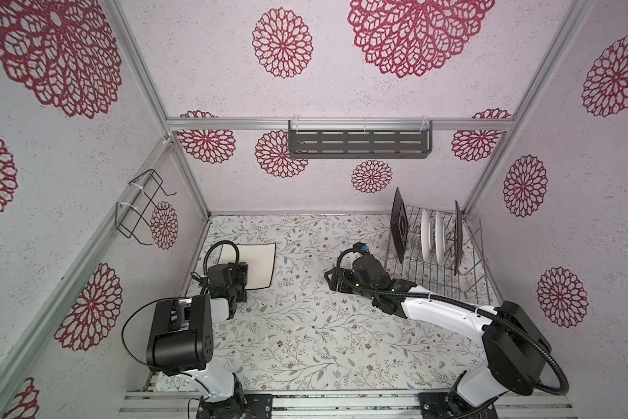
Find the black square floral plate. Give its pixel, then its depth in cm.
(399, 222), 93.3 cm
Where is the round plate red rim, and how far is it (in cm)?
(440, 226), 98.2 cm
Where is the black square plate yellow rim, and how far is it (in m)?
(459, 223), 0.931 m
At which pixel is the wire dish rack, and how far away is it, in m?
(446, 253), 1.013 m
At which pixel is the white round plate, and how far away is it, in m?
(426, 225), 0.982 m
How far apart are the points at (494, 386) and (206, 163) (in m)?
1.116
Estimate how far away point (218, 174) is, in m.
1.110
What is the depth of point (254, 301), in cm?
96.5
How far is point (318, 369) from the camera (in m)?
0.826
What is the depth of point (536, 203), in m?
0.886
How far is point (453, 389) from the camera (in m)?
0.669
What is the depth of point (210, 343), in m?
0.510
